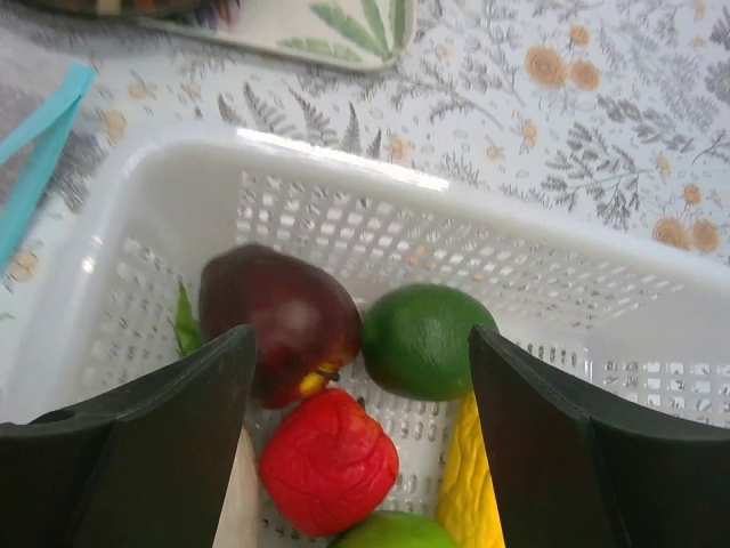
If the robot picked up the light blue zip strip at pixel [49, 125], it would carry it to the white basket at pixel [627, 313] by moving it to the right in the frame.
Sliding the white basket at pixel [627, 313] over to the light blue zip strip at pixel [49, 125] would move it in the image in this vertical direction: up.
